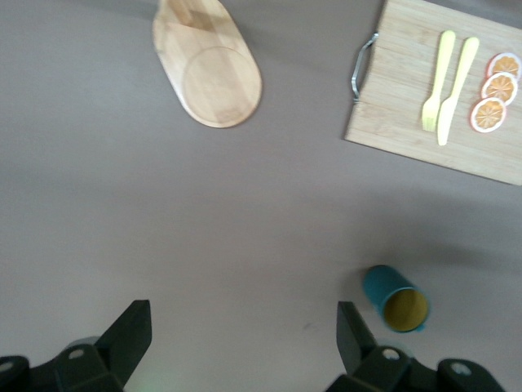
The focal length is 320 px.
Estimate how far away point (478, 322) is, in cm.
62.3
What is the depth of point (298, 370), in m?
0.631
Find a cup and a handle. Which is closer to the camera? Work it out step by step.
Cup: pixel (401, 304), depth ≈ 55.8 cm
Handle: pixel (446, 42), depth ≈ 50.3 cm
Depths: 50.3 < 55.8
Closer to the camera: handle
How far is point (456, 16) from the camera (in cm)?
50.3
